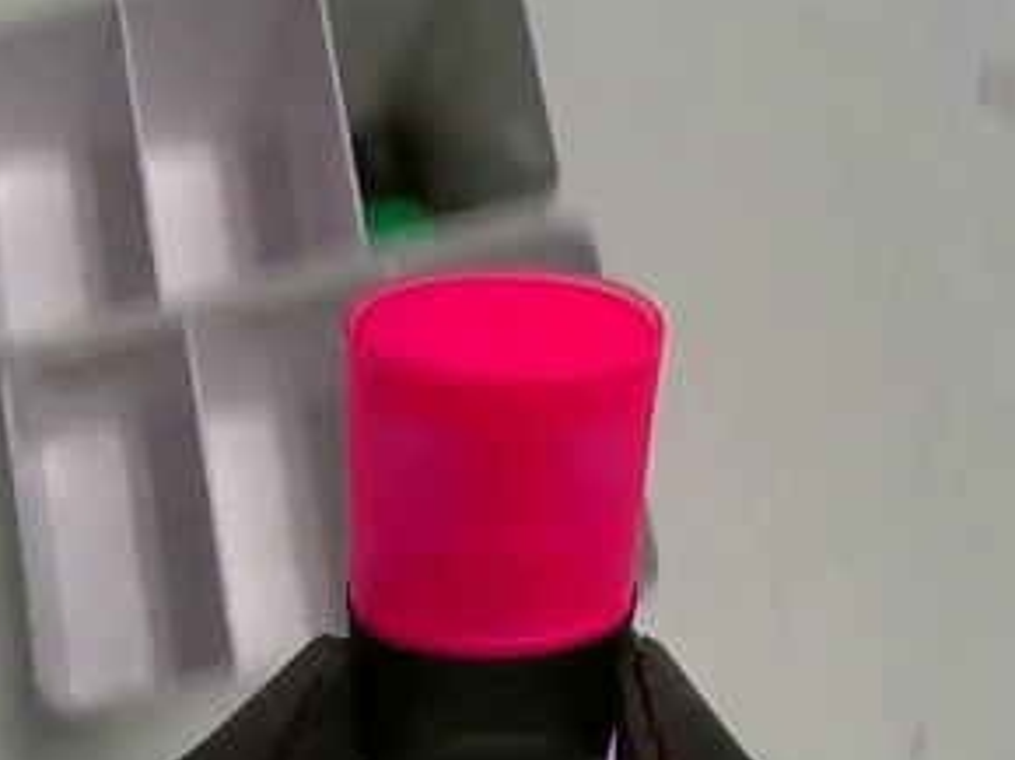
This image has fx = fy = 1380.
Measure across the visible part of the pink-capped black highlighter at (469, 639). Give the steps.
Physical size ≈ 2.5 cm
Edge pixels: (355, 639), (628, 639)
Size in pixels = 628 − 355 = 273 px
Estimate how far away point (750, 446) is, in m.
0.48
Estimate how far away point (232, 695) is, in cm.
42.0
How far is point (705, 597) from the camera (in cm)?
46.7
